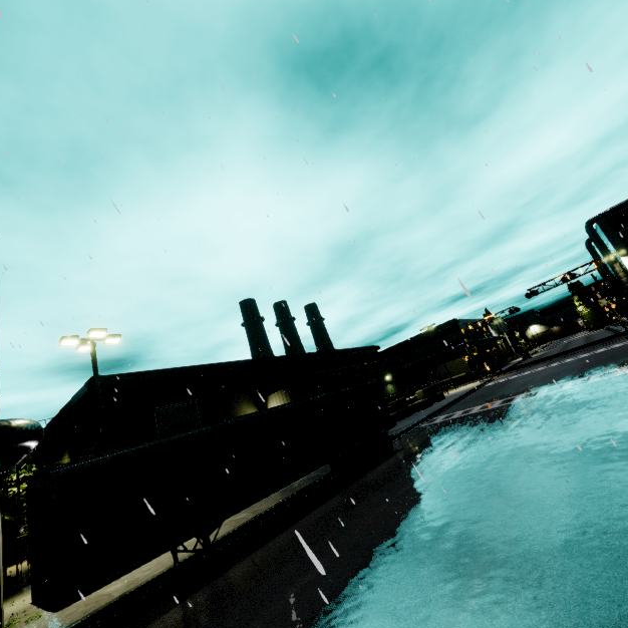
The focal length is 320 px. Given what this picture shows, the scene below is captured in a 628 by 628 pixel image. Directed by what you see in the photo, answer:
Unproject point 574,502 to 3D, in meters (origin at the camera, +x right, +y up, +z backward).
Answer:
(5.15, -3.74, -6.34)

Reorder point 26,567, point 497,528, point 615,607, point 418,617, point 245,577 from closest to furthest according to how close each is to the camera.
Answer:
point 615,607 → point 418,617 → point 497,528 → point 245,577 → point 26,567

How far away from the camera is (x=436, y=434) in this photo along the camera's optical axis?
18525mm

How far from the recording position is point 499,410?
19.2m

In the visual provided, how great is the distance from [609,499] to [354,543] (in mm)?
5447

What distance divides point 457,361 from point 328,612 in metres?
52.3

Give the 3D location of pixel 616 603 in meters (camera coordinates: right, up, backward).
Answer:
(3.61, -3.46, -3.82)

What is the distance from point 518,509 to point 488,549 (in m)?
1.60

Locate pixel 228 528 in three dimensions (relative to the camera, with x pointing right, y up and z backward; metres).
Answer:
(-3.42, -8.60, -12.87)

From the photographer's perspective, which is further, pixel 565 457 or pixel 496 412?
pixel 496 412

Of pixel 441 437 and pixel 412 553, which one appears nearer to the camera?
pixel 412 553

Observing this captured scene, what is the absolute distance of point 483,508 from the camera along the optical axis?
746 centimetres

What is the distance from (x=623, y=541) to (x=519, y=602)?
1970 millimetres

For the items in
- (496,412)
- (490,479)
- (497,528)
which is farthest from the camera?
(496,412)

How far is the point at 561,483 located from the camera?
288 inches

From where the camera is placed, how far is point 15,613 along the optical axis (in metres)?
12.1

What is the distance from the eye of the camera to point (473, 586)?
4984 millimetres

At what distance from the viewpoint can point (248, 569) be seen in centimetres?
876

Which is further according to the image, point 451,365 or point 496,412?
point 451,365

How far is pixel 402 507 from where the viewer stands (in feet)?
30.5

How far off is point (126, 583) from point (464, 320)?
207 feet

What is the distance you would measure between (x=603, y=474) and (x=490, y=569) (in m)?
3.99

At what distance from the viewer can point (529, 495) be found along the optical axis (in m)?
7.29
